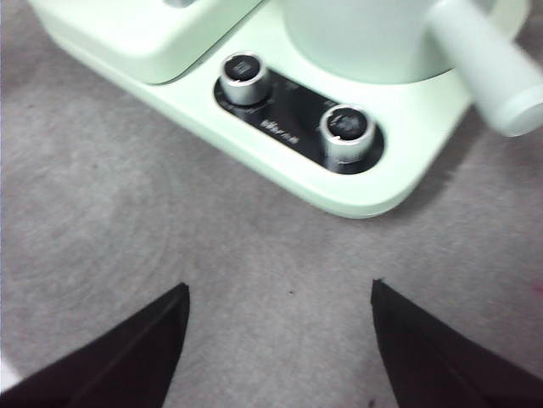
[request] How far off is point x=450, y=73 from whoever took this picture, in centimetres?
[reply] Looks like 27.4 cm.
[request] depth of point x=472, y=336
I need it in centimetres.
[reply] Point x=472, y=336 sits about 24.5 cm away.
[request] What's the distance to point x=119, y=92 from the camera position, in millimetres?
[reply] The depth is 376 mm.
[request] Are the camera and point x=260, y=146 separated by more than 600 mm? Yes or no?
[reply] no
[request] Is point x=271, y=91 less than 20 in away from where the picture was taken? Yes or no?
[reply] yes
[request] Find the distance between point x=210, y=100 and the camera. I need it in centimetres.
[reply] It's 28.4 cm away.
